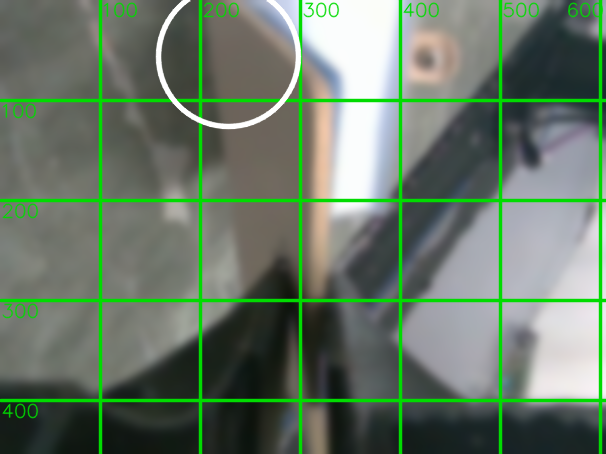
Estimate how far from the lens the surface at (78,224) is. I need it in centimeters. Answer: Somewhere near 20.5 cm.
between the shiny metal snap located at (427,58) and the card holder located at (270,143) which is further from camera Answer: That's the shiny metal snap.
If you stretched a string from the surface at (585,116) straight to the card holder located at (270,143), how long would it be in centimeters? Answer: Looks like 44.1 cm.
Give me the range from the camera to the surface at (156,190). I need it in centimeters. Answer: The surface at (156,190) sits about 22.7 cm away.
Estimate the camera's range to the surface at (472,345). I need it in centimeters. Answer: About 66.8 cm.
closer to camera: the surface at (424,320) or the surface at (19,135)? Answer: The closer one is the surface at (19,135).
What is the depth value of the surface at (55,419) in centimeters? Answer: Its depth is about 3.5 cm.
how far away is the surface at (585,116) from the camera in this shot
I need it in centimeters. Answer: 50.0 cm, roughly.
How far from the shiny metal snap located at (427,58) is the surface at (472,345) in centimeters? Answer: About 41.7 cm.
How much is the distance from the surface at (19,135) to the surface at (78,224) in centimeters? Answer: 3.8 cm or so.
